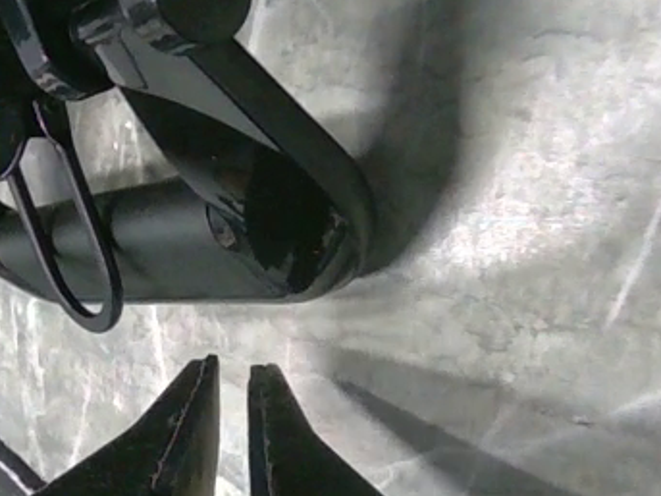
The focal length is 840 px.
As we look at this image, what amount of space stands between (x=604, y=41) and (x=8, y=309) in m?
0.210

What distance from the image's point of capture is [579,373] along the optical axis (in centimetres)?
11.8

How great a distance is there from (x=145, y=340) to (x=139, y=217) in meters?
0.064

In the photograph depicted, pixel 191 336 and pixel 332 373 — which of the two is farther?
pixel 191 336

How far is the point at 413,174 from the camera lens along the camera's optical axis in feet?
0.431

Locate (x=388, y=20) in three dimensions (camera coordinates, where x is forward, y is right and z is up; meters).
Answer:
(0.128, 0.008, 0.034)

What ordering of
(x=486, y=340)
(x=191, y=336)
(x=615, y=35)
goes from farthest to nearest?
(x=191, y=336)
(x=486, y=340)
(x=615, y=35)

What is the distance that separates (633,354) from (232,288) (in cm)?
6.3

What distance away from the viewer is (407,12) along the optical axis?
125 millimetres

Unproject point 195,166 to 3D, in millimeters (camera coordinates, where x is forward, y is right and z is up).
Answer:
(117, -19, 11)

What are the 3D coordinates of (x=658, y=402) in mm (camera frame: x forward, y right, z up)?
(111, 42, -20)

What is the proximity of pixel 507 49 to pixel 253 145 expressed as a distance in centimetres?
3.7

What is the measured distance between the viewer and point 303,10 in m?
0.139

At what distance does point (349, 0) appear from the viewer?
0.132 m

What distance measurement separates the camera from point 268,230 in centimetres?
12.5

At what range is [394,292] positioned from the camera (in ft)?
0.458

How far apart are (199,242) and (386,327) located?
35 mm

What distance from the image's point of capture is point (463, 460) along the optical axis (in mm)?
137

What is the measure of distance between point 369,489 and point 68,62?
6.6 centimetres

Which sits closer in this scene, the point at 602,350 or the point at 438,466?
the point at 602,350

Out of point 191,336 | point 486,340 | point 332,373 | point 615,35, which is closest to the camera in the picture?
point 615,35

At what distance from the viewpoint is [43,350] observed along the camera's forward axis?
24.6cm

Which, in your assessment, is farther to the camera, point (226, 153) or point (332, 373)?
point (332, 373)
